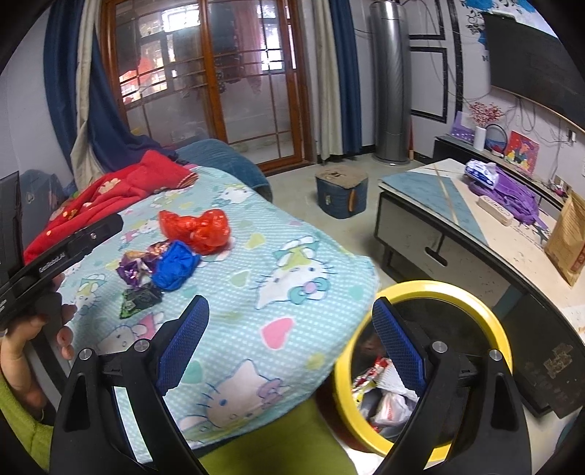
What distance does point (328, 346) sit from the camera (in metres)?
0.211

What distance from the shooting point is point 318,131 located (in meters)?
1.978

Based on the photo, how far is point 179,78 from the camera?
1.305m

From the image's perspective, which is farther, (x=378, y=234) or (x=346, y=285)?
(x=378, y=234)

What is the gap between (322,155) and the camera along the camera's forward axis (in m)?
2.012

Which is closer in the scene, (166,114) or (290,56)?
(166,114)

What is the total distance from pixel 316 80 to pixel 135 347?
221.8 cm

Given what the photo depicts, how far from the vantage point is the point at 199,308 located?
0.101m

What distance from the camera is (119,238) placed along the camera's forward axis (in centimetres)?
39.8

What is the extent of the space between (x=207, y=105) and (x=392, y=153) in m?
1.837

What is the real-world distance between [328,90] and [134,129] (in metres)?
1.702

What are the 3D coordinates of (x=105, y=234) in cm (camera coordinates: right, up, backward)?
(-15.9, 0.5, -14.3)

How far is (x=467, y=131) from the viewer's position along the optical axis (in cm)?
134.6

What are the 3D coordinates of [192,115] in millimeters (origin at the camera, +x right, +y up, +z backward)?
(-827, 1046, -1542)

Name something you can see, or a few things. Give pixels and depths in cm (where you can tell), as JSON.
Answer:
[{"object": "long low pale-topped table", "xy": [494, 238]}, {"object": "yellow-rimmed black round bin", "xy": [431, 292], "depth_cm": 29.7}]

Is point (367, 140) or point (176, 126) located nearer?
point (176, 126)

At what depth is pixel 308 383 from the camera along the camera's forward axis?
20.2 centimetres

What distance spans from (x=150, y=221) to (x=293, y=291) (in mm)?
391
